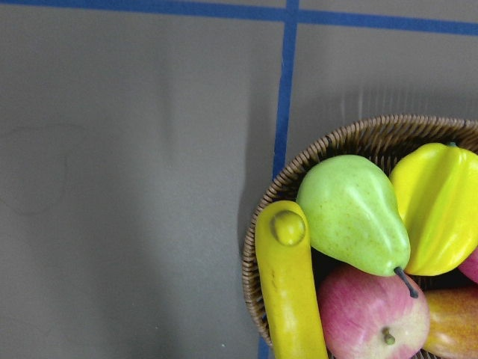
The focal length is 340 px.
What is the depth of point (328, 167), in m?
0.24
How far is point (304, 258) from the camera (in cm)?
22.7
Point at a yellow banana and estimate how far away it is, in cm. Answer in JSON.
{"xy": [282, 239], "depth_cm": 17.3}
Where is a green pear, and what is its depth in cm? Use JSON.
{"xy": [346, 196], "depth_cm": 22.6}
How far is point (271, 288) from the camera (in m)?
0.24
